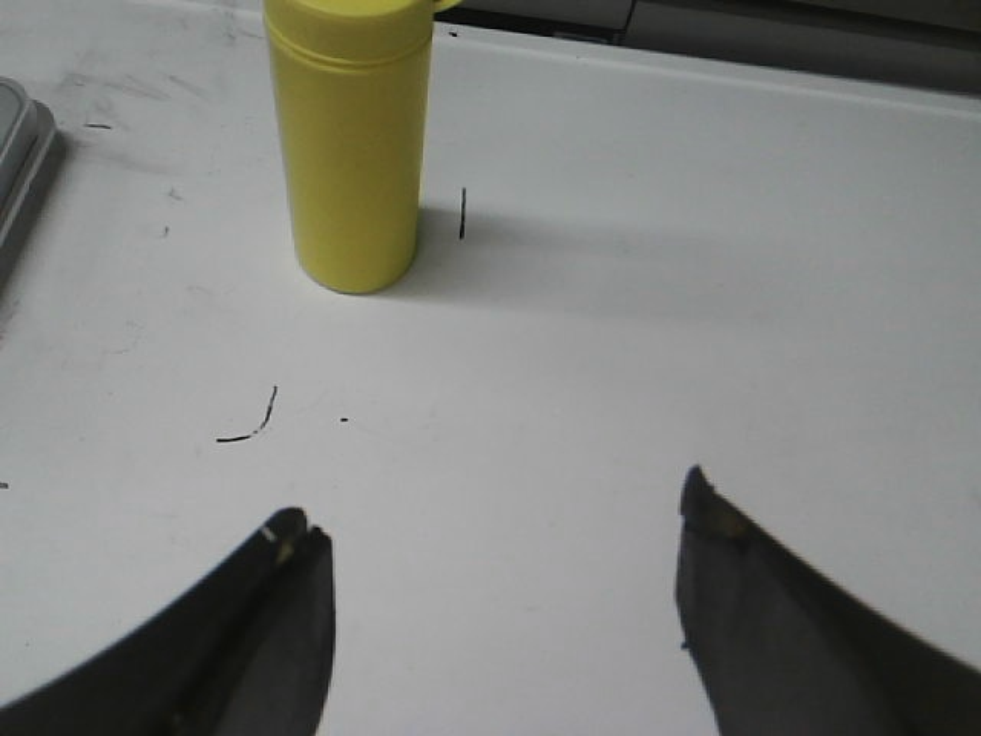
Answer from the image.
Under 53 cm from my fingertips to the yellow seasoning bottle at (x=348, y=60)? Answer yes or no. Yes
